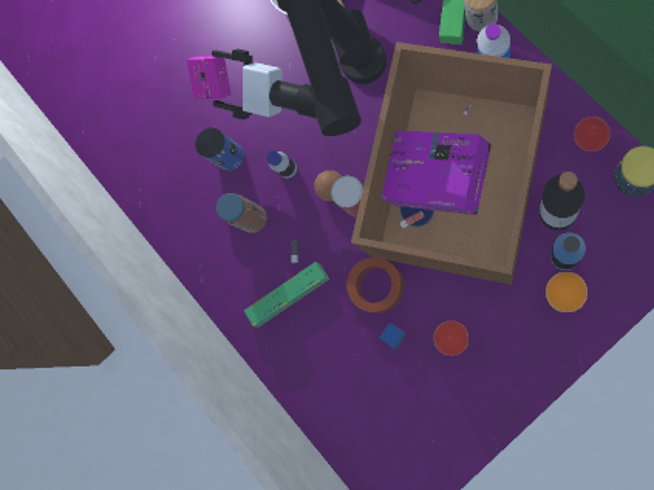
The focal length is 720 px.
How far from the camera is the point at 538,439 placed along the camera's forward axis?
2.218 meters

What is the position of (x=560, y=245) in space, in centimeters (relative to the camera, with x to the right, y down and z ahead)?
(43.8, 0.1, 131.0)

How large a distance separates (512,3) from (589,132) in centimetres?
85.9

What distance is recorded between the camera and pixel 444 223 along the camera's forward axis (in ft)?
4.976

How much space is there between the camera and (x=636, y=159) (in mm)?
1342

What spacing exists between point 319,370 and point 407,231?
0.349 m

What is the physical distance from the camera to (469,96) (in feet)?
5.055

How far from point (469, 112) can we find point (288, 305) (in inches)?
22.58

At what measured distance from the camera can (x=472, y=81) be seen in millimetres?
1442

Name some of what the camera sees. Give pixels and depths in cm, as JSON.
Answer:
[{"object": "bottle", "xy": [493, 40], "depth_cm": 141.5}, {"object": "box", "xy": [286, 294], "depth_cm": 154.7}]

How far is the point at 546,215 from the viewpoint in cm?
136.2

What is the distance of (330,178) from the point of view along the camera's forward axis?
1531 mm

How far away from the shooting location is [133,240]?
5.296 feet

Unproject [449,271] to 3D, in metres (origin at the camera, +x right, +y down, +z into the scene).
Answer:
(0.254, 0.055, 1.474)

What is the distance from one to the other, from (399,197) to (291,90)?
29.5cm
